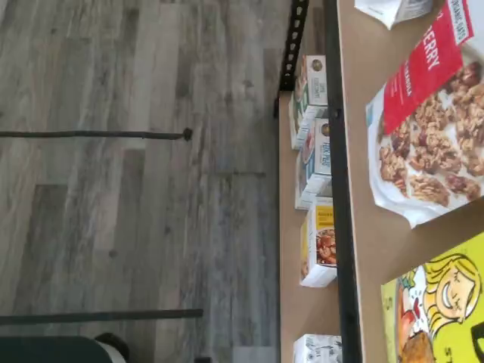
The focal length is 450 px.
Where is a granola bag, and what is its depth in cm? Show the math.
Location: (426, 115)
Edges: (425, 32), (425, 221)
Size in the image = 221 - 32 = 189 px
Real size ~ 13.6 cm
Depth = focal length * real size / size in the image = 450 * 13.6 / 189 = 32.4 cm
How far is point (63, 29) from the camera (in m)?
1.359
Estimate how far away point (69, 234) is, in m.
1.103
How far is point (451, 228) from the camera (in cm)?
36.6
